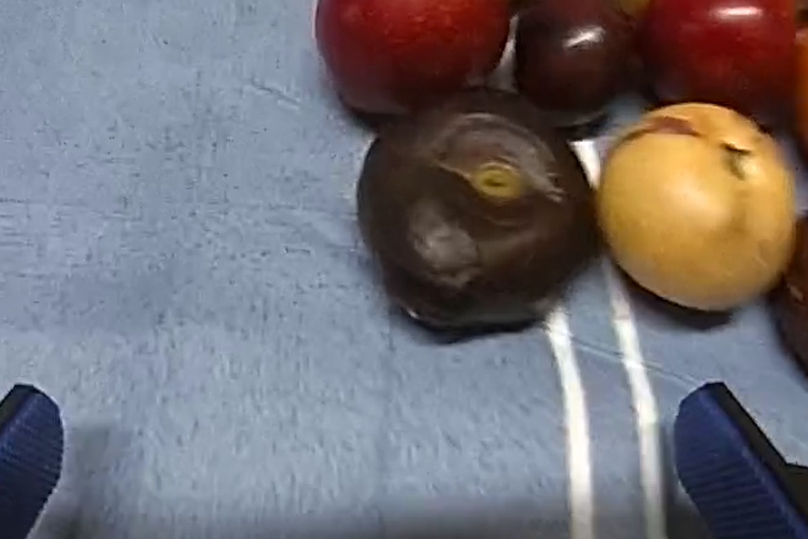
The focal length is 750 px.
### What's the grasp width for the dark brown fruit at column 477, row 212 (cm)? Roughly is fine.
4

